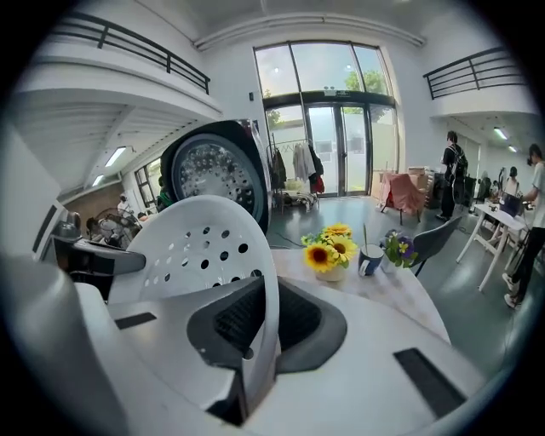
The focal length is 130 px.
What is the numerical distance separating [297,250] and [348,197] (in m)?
3.208

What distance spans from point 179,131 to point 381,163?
5.467 meters

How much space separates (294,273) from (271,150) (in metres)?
2.918

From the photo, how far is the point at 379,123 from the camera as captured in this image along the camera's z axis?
2.274 meters

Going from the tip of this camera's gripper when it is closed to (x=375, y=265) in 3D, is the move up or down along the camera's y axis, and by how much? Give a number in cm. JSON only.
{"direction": "down", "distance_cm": 9.9}

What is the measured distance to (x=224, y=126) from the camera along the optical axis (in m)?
0.165

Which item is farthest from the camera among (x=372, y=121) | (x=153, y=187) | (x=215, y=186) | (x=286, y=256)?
(x=153, y=187)

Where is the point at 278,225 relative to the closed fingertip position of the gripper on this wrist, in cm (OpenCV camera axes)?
(12.6, 11.9, 228.2)

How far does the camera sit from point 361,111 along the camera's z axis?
2263mm

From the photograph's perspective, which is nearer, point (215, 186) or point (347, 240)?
point (215, 186)

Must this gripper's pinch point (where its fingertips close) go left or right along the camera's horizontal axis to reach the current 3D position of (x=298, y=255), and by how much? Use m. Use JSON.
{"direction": "right", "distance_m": 0.117}

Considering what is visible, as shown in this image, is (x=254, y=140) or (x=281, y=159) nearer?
(x=254, y=140)

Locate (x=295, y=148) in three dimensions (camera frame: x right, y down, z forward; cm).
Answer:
(50.4, -145.2, 257.0)

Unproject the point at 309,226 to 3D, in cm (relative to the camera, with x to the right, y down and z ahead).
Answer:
(63.0, 18.6, 214.2)

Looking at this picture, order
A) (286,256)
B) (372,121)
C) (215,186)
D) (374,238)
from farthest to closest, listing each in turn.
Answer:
1. (372,121)
2. (374,238)
3. (286,256)
4. (215,186)

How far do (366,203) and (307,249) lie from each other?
302.5 centimetres

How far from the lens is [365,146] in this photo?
2586 mm

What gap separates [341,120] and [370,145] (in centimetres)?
95.7

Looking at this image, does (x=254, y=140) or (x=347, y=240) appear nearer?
(x=254, y=140)

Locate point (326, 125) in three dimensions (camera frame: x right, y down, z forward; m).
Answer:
(1.290, -2.161, 2.579)

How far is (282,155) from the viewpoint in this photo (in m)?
2.895

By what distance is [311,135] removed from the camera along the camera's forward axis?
8.929ft

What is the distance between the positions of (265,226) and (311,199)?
2.743 meters

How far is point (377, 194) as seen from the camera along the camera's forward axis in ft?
8.549

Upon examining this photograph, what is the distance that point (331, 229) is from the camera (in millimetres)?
393

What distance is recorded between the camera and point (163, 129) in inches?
90.59

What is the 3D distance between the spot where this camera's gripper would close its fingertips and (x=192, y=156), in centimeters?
25.1
